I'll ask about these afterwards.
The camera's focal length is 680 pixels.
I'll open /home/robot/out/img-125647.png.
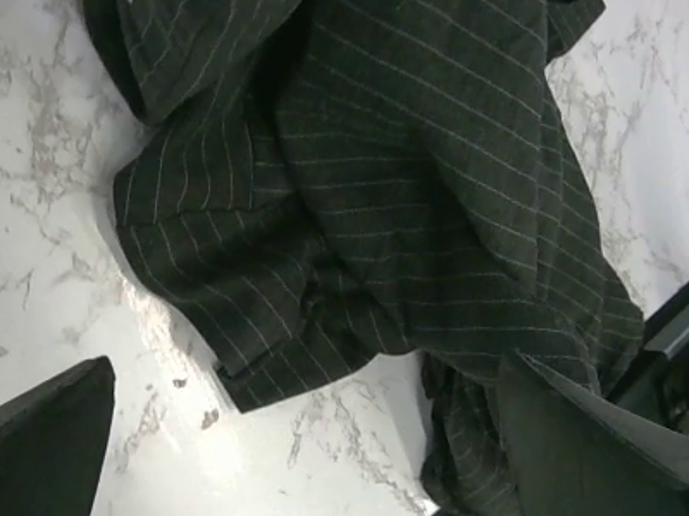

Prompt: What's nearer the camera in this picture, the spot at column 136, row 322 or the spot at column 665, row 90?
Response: The spot at column 136, row 322.

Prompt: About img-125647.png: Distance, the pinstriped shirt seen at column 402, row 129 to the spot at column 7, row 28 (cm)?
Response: About 15.7 centimetres.

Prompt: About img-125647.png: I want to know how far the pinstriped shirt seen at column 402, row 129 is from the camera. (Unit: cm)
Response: About 26.5 centimetres.

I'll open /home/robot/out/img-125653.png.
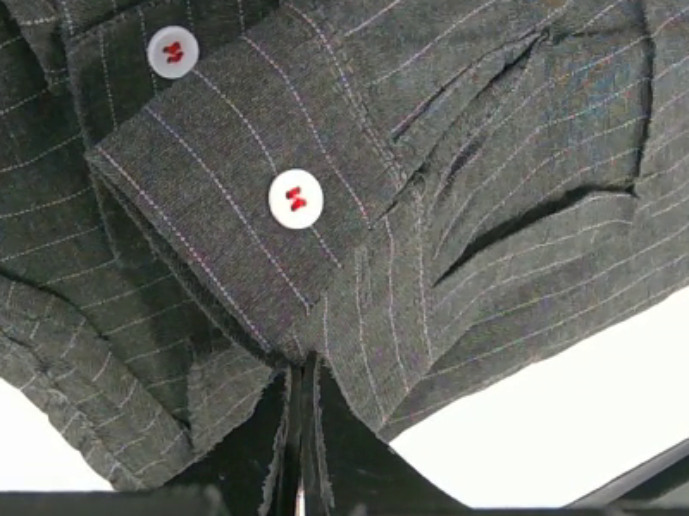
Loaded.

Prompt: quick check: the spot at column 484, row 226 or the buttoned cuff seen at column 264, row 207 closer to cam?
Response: The buttoned cuff seen at column 264, row 207.

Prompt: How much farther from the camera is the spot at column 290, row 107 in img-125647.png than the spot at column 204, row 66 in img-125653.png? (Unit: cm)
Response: 15.4 centimetres.

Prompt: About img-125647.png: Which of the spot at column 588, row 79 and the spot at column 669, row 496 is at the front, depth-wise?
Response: The spot at column 669, row 496.

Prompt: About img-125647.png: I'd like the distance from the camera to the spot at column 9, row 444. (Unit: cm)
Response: About 9.4 centimetres.

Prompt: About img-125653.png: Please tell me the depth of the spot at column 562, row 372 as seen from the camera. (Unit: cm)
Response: About 27.9 centimetres.

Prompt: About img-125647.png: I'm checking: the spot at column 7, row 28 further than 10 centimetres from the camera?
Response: Yes.

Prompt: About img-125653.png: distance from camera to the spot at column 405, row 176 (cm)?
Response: About 15.3 centimetres.

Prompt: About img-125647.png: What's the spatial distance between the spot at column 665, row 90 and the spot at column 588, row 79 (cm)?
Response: About 10.5 centimetres.

